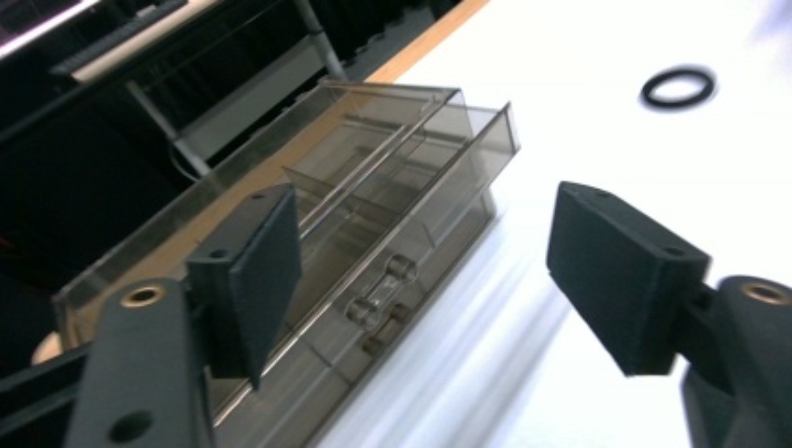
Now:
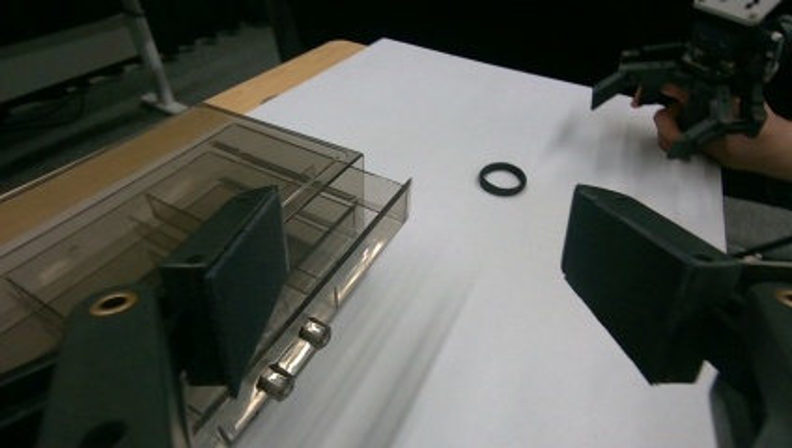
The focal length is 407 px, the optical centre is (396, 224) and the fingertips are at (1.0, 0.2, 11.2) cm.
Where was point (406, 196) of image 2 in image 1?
[507, 124]
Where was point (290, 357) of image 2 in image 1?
[379, 292]
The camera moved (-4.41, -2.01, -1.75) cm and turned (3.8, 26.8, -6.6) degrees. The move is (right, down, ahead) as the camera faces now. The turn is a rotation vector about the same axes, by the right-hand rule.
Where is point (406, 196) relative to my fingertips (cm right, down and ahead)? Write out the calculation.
Match in image 1: (507, 124)
Lens distortion: small
With the camera's turn undone = (507, 124) rotated by (-3.8, -26.8, 6.6) degrees = (322, 156)
Disparity in x = 322 - 406 = -84 px
Pixels from centre = 322 - 396 = -74 px
Depth = (focal length × move right - pixels from centre × move ahead) / disparity = (407 × (-4.41) - (-74) × (-1.75)) / (-84) = (-1794.87 - 129.5) / (-84) = -1924.37 / (-84) = 22.9 cm
Right of the camera = (x - centre x) × depth / focal length = (406 - 396) × 22.9 / 407 = 0.6 cm
Down from the camera = (y - centre y) × depth / focal length = (196 - 224) × 22.9 / 407 = -1.6 cm
From the fingertips = (right, down, depth) - fingertips = (0.6, -1.6, 22.9) - (1.0, 0.2, 11.2) = (-0.4, -1.8, 11.7) cm
Between the fingers? no
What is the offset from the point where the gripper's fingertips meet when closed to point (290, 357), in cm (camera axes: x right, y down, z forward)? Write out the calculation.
Match in image 1: (379, 292)
Lens distortion: small
With the camera's turn undone = (379, 292) rotated by (-3.8, -26.8, 6.6) degrees = (156, 318)
Disparity in x = 156 - 290 = -134 px
Pixels from centre = 156 - 396 = -240 px
Depth = (focal length × move right - pixels from centre × move ahead) / disparity = (407 × (-4.41) - (-240) × (-1.75)) / (-134) = (-1794.87 - 420) / (-134) = -2214.87 / (-134) = 16.5 cm
Right of the camera = (x - centre x) × depth / focal length = (290 - 396) × 16.5 / 407 = -4.3 cm
Down from the camera = (y - centre y) × depth / focal length = (357 - 224) × 16.5 / 407 = 5.4 cm
From the fingertips = (right, down, depth) - fingertips = (-4.3, 5.4, 16.5) - (1.0, 0.2, 11.2) = (-5.3, 5.2, 5.3) cm
Between the fingers? no
